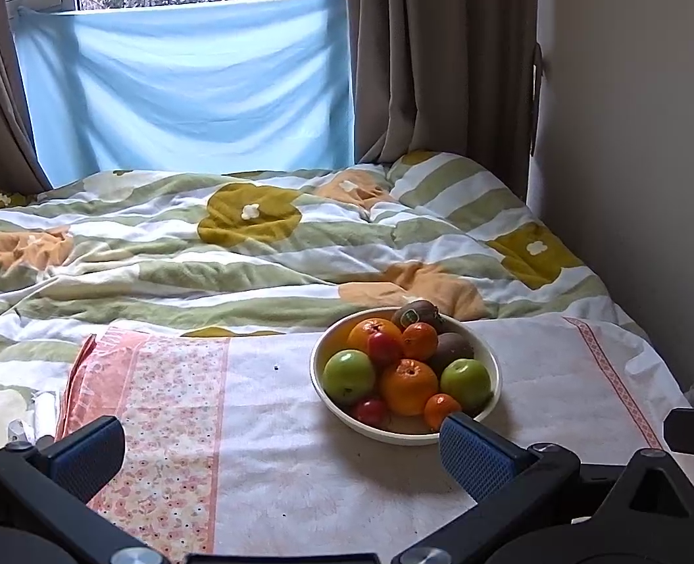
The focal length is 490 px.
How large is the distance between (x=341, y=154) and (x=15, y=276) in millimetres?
1149

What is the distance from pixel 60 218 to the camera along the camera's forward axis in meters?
1.207

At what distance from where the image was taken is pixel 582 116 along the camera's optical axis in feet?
4.130

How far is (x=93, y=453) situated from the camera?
109 millimetres

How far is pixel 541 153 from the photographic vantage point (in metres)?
1.509

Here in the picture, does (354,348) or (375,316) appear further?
(375,316)

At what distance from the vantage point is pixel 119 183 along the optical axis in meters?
1.332

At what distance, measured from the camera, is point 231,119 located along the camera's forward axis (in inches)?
62.95

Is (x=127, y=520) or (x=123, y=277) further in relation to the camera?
(x=123, y=277)

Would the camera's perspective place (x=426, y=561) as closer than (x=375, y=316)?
Yes

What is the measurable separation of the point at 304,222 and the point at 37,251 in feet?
2.166

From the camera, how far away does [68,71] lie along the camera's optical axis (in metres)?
1.392

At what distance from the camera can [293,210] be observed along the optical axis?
3.743 feet

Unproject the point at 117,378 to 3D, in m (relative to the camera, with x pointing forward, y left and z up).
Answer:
(0.502, 0.257, -0.108)

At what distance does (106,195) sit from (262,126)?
1.952 ft

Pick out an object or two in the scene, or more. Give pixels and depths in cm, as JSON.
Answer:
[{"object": "white bowl", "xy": [491, 370], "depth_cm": 49.5}, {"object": "floral striped quilt", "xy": [171, 260], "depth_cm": 101.5}]

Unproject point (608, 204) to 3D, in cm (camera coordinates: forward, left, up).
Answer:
(120.0, -72.3, 21.7)

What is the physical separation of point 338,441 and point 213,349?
19.7 centimetres
